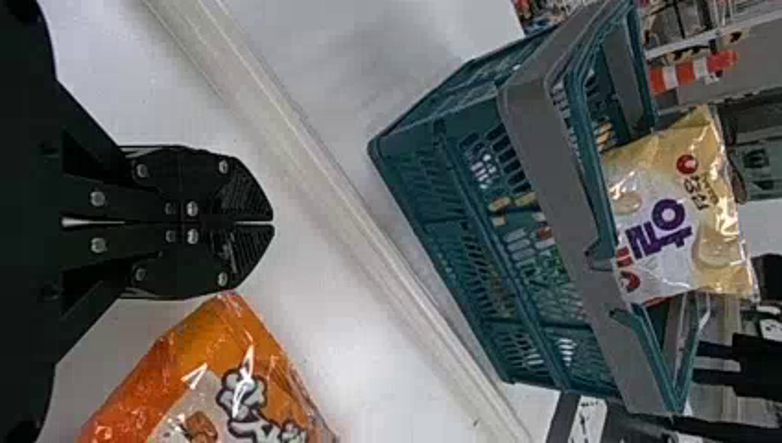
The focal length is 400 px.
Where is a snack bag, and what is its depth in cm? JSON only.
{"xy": [679, 251], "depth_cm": 35.2}
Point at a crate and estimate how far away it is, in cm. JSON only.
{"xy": [447, 152], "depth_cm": 28.3}
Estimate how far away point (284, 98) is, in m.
0.24
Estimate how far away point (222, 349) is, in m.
0.19
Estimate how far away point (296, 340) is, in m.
0.27
